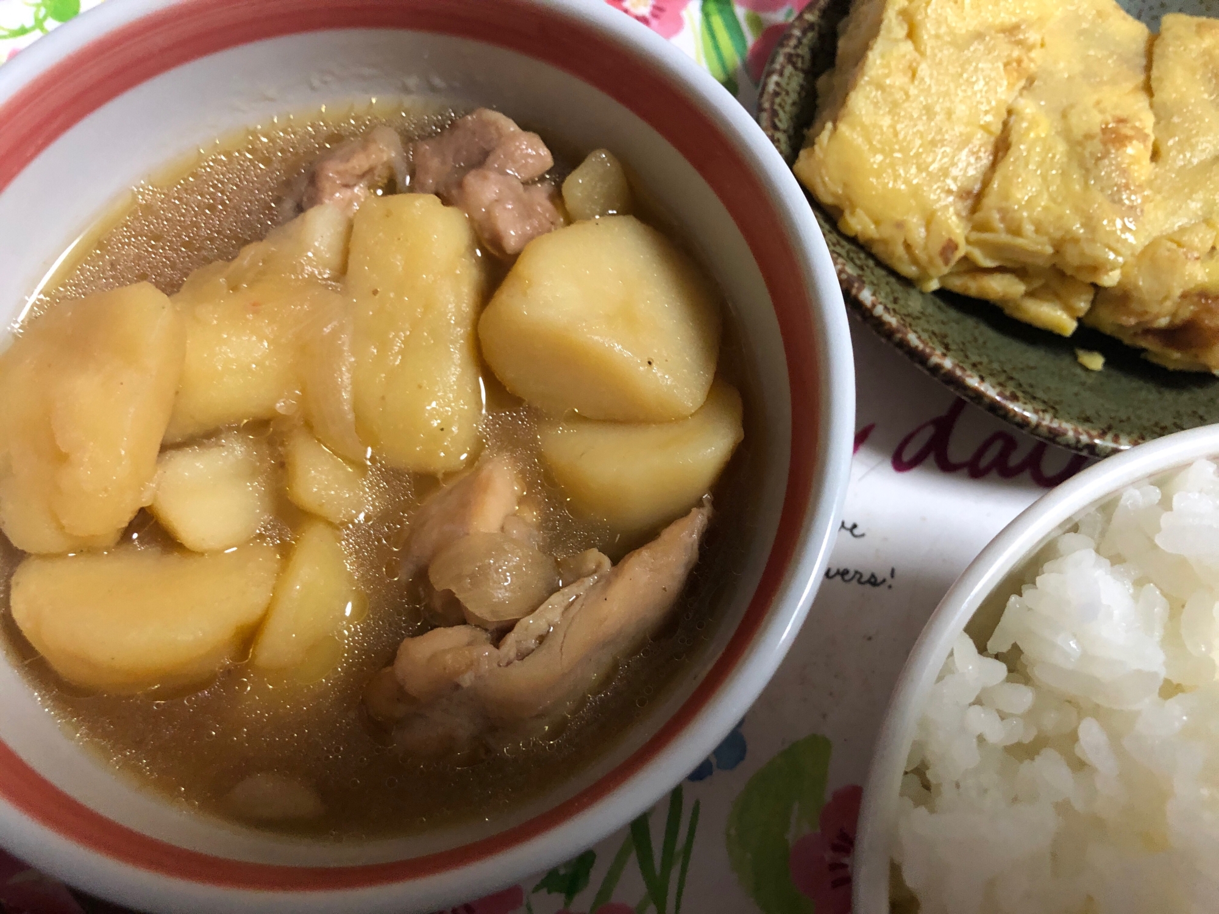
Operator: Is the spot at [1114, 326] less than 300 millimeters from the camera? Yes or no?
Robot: yes
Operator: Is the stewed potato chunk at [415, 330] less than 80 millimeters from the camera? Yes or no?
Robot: no
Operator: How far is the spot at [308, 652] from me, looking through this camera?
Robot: 181 millimeters
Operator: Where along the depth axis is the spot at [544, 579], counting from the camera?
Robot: 182 millimeters
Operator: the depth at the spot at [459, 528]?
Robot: 182 millimeters
